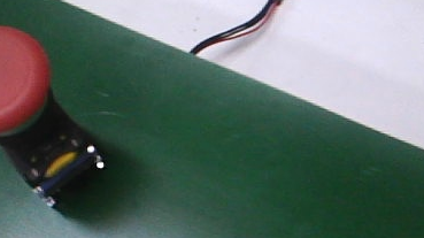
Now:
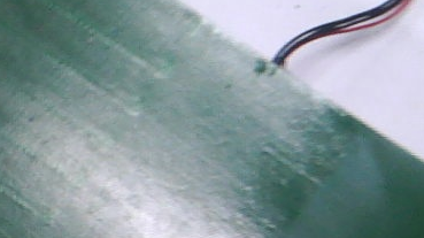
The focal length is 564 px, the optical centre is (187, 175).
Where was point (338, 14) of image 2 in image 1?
[223, 29]
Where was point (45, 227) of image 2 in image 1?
hidden
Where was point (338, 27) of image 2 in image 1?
[224, 36]
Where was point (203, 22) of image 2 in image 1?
[128, 30]
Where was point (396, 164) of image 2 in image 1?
[264, 96]
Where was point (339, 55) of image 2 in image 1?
[229, 58]
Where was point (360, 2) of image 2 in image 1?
[237, 21]
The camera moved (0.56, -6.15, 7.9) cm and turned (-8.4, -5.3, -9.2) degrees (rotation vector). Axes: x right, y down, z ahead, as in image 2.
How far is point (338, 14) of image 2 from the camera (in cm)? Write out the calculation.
Same point in image 1: (223, 29)
Lens distortion: small
With the camera's turn undone = (223, 29) rotated by (8.4, 5.3, 9.2) degrees = (310, -53)
Shift in y = -53 - 14 = -67 px
Pixels from centre = -53 - 175 = -228 px
Depth = (focal length * move down - pixels from centre * move ahead) / shift = (564 * (-6.15) - (-228) * 7.9) / (-67) = (-3468.6 - (-1801.2)) / (-67) = -1667.4 / (-67) = 24.9 cm
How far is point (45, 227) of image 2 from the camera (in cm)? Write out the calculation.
Same point in image 1: hidden, so can't triangulate
Depth: about 17.3 cm
